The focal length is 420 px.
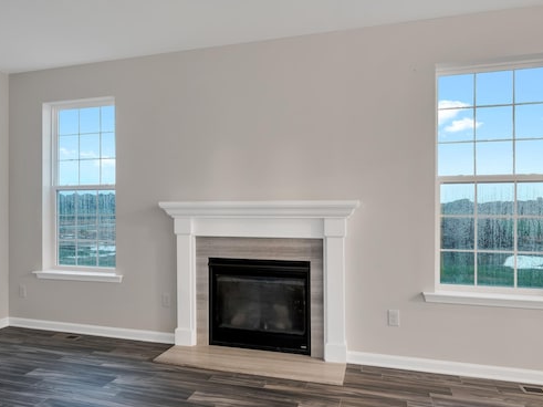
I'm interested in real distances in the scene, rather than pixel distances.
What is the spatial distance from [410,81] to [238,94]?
1379 millimetres

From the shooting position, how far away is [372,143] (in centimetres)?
333

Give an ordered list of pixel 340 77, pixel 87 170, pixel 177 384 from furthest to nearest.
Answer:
1. pixel 87 170
2. pixel 340 77
3. pixel 177 384

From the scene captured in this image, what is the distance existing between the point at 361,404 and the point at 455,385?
0.78 meters

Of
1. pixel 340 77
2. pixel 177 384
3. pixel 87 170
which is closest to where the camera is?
pixel 177 384

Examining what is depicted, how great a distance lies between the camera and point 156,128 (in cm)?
380

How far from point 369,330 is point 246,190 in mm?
1500

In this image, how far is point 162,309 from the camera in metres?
3.77

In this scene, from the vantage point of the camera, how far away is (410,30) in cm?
328

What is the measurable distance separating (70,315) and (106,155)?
165 centimetres

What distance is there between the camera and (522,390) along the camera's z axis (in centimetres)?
292

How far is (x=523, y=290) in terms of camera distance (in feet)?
10.5

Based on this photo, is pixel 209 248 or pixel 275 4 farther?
pixel 209 248

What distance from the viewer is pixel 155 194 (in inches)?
149

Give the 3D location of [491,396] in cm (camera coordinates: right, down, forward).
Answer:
(142, 125, 281)

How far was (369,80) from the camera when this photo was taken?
335 centimetres

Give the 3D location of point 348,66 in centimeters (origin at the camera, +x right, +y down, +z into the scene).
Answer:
(61, -108, 338)

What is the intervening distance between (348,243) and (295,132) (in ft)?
3.29

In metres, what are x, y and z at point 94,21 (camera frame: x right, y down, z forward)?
(-1.34, -1.38, 3.10)

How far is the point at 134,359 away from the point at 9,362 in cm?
100

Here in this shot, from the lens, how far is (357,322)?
3359 millimetres

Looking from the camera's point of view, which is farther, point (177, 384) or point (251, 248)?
point (251, 248)
